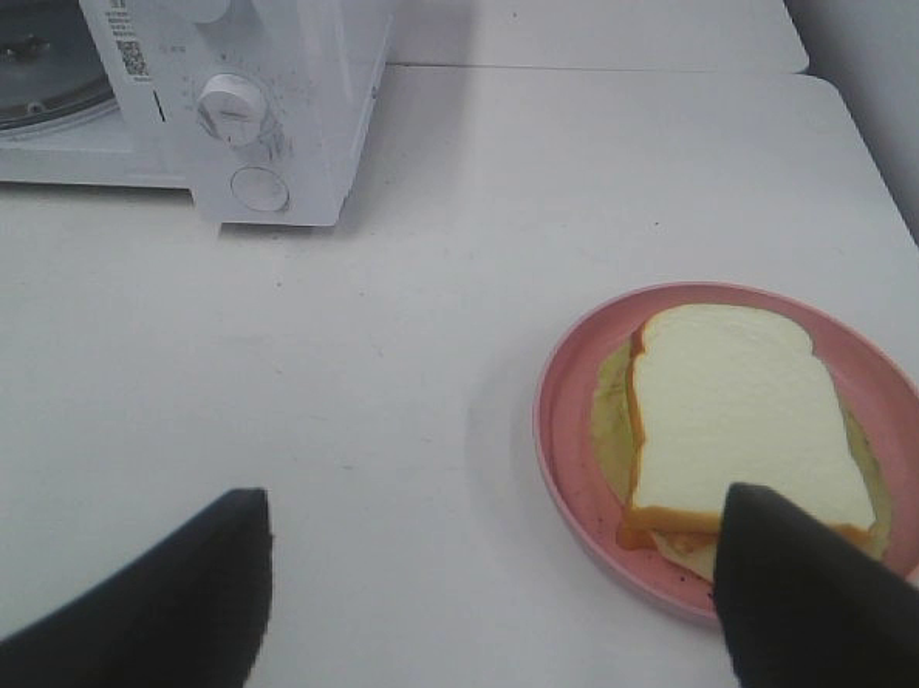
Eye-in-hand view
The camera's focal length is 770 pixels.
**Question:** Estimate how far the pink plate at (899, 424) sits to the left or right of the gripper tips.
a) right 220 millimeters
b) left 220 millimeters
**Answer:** a)

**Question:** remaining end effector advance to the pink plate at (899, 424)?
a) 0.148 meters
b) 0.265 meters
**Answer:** b)

